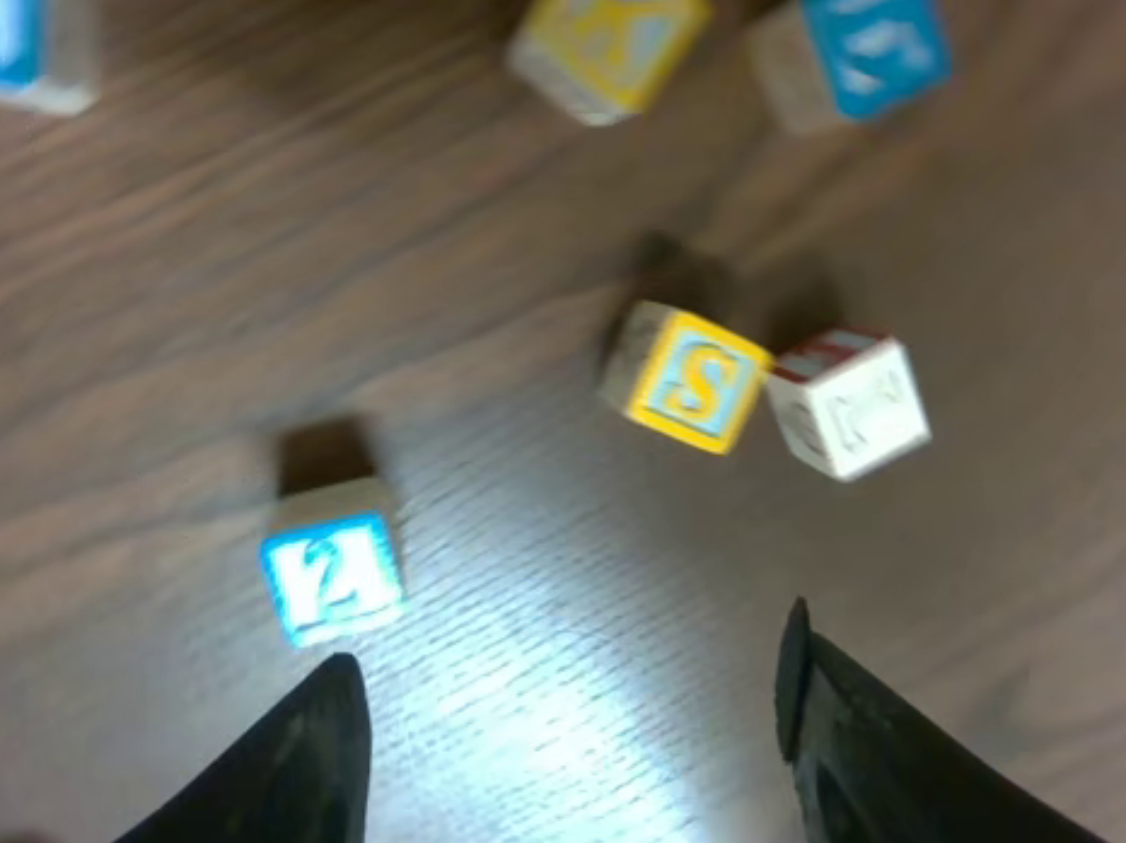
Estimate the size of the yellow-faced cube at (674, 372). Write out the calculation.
Real span ≈ 3.9 cm
Opposite edges: (617, 348), (753, 406)
Apparent span = √((753 − 617)² + (406 − 348)²) = 148 px
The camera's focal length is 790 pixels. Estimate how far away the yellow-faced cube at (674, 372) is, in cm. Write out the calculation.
Distance from the camera = focal length × real span ÷ apparent span = 790 × 3.9 ÷ 148 = 20.8 cm
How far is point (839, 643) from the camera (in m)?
0.264
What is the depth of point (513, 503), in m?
0.229
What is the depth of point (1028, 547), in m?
0.271
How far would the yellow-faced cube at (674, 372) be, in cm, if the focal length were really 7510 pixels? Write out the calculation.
Distance from the camera = focal length × real span ÷ apparent span = 7510 × 3.9 ÷ 148 = 197.9 cm
